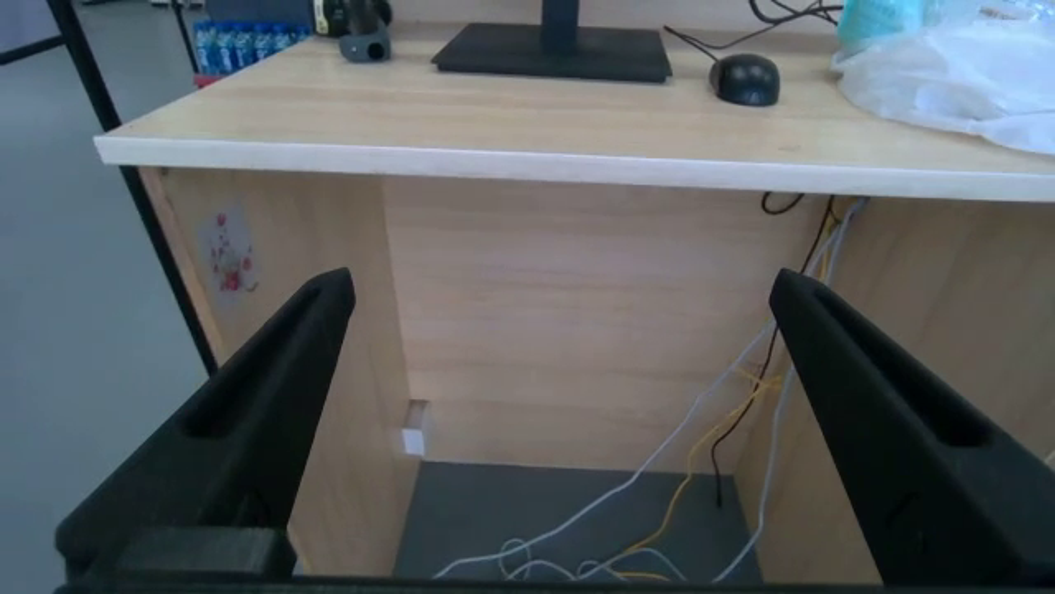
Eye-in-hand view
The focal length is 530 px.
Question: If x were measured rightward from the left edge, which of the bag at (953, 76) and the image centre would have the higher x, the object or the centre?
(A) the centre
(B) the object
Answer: B

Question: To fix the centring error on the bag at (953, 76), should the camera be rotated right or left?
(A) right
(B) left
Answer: A

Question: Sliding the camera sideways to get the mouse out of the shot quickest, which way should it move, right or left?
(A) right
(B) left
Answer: B

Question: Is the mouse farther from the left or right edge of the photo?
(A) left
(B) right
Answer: A

